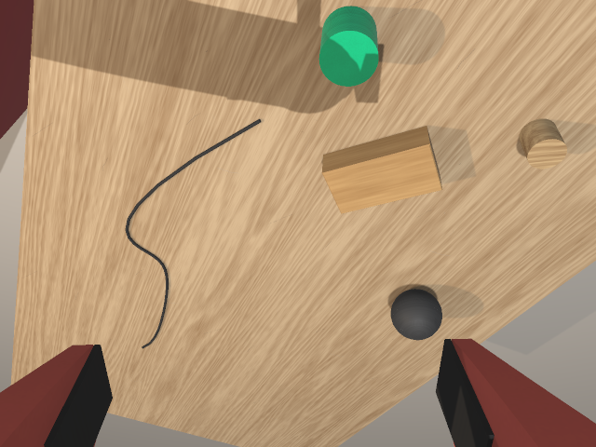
Prompt: How far from the ball at 416,314 is the block at 382,170?
Response: 188 mm

Prompt: what is distance of the cylinder at 348,47 to the camera
Response: 338 mm

Prompt: What distance is the ball at 416,314 from the camera at?
Response: 536 mm

Prompt: From this vantage point, how far off is the surface at 99,304?
Response: 651 mm

Prompt: how far away is the block at 382,170 from the camera in this shot
Response: 426 mm

Prompt: Which of the surface at 300,7 and the surface at 245,169 is the camera farther from?
Response: The surface at 245,169

Prompt: Between the surface at 526,118 and the surface at 51,294, how much farther out is the latter?
Response: 234 mm

Prompt: How far is the surface at 245,169 to the surface at 51,294?
Response: 350 mm

